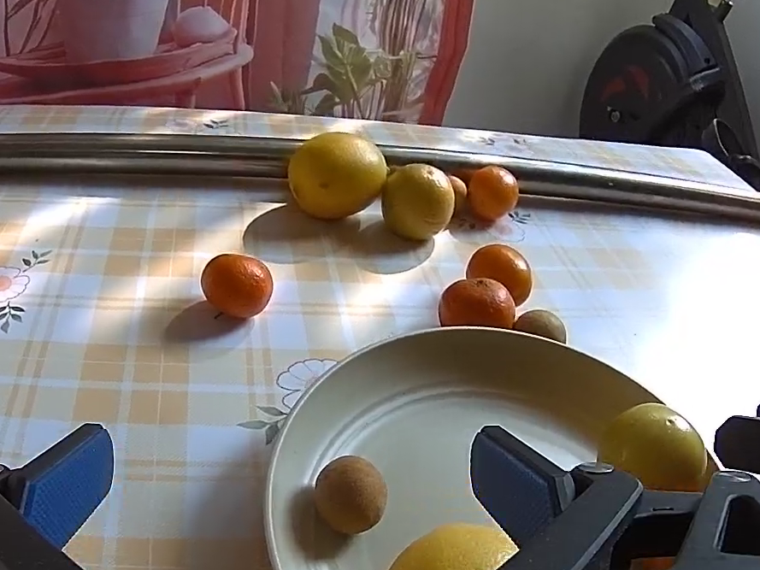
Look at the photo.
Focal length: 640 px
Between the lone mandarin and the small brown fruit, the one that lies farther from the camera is the lone mandarin.
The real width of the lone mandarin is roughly 3 cm.
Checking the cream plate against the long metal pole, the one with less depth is the cream plate.
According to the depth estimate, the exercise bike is 96 cm from the camera.
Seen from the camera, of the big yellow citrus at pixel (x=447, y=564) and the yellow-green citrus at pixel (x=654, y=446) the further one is the yellow-green citrus.
